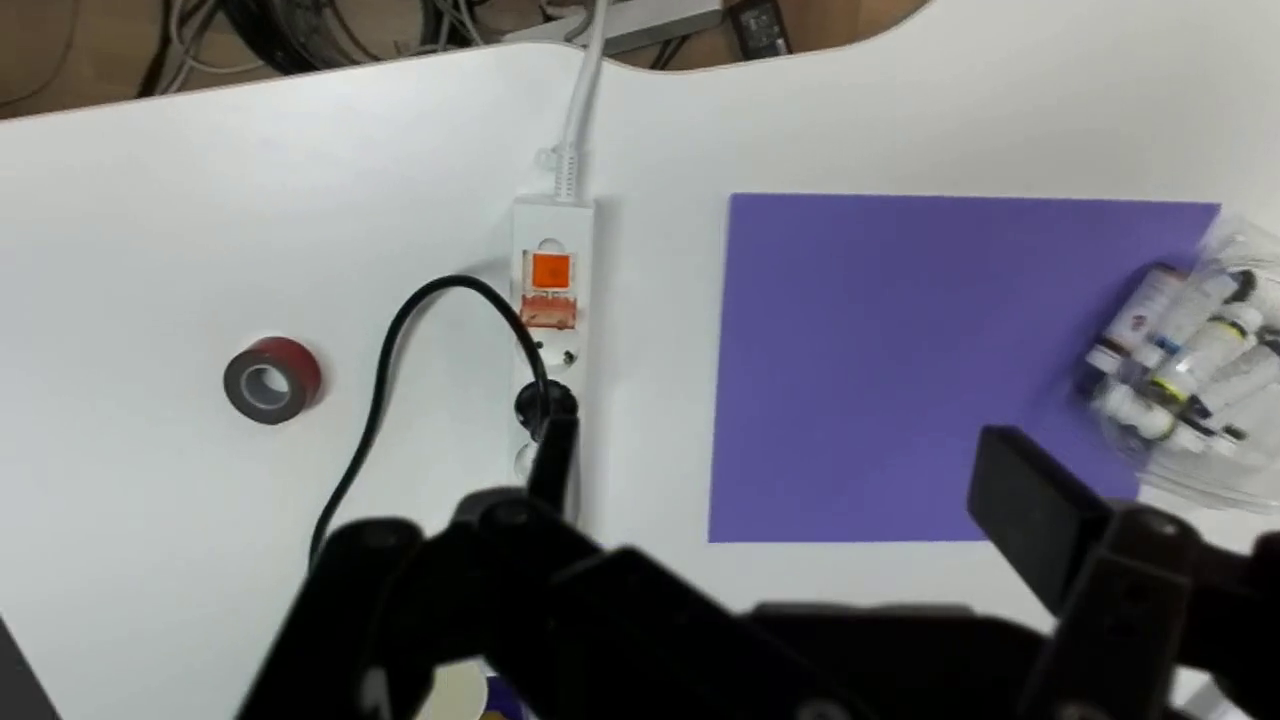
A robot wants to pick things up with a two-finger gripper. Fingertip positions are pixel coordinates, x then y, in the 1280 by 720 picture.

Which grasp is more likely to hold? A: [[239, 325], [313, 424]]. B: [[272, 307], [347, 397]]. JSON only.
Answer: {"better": "A", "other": "slips"}

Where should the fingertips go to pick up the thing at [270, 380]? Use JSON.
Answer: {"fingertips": [[231, 337], [319, 414]]}

